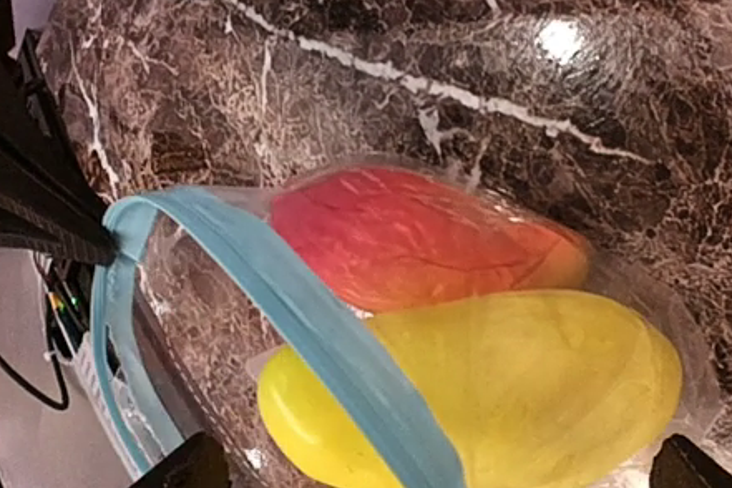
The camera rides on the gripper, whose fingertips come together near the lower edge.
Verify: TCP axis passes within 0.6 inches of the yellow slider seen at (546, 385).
No
